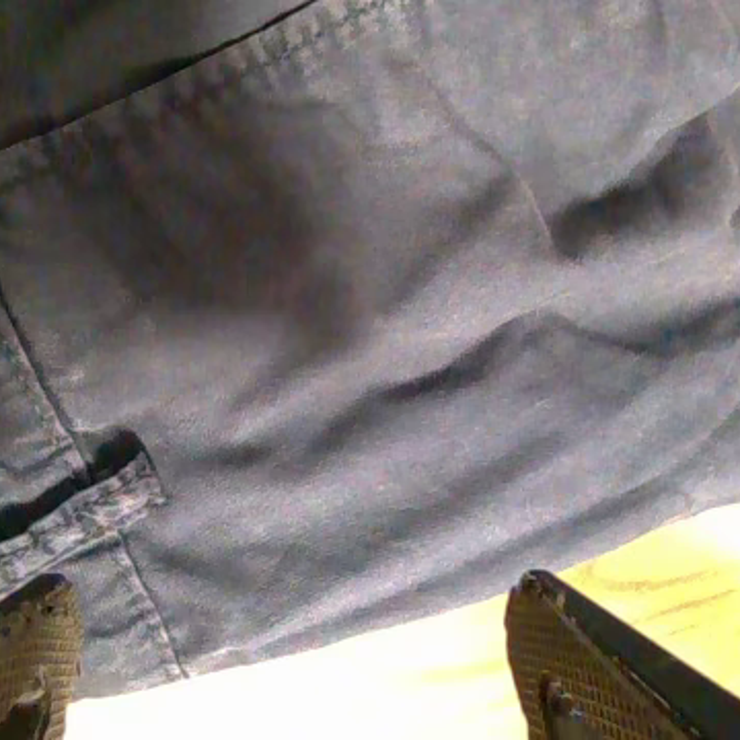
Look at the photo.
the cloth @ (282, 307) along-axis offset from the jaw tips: 71mm
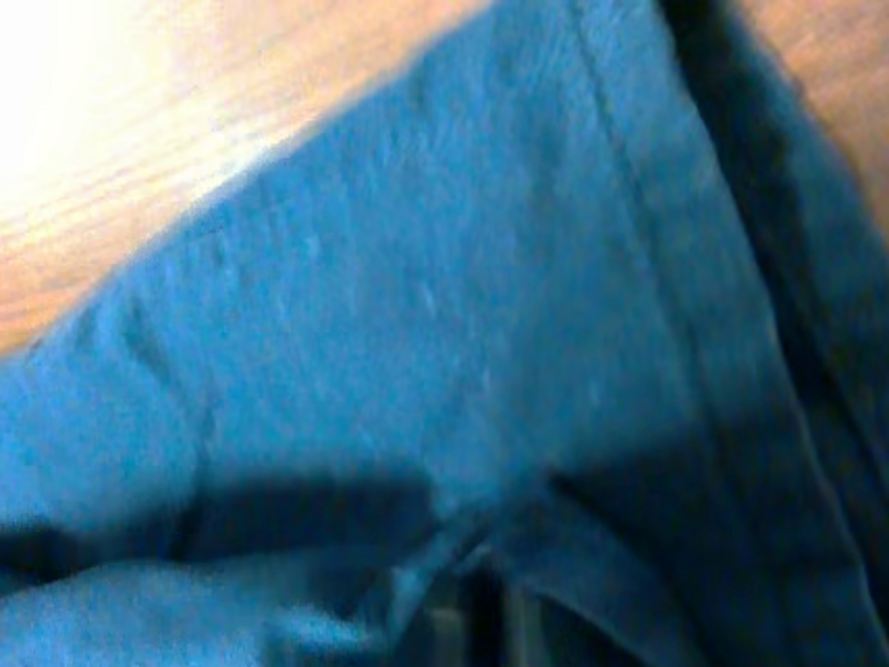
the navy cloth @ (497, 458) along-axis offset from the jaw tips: 20mm
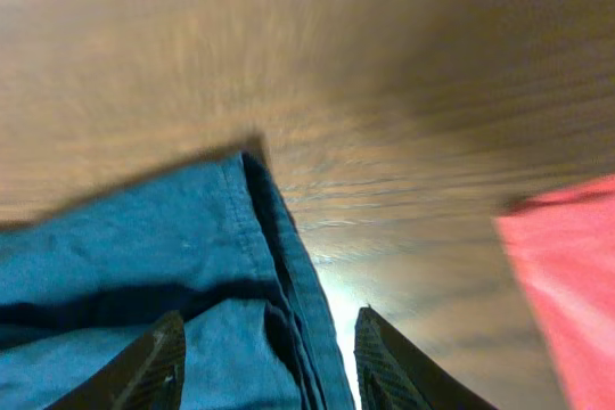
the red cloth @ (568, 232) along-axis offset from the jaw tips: 56mm
